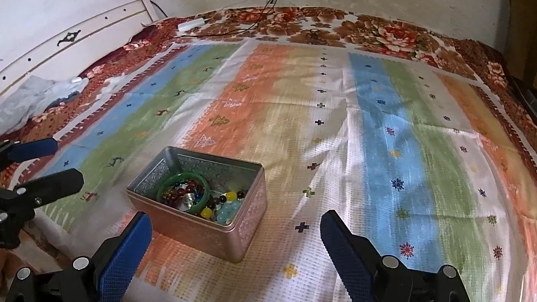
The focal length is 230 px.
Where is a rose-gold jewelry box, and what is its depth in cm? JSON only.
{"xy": [229, 242], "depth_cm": 20.5}
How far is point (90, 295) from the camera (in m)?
0.055
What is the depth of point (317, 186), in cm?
29.9
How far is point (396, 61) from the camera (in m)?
0.622
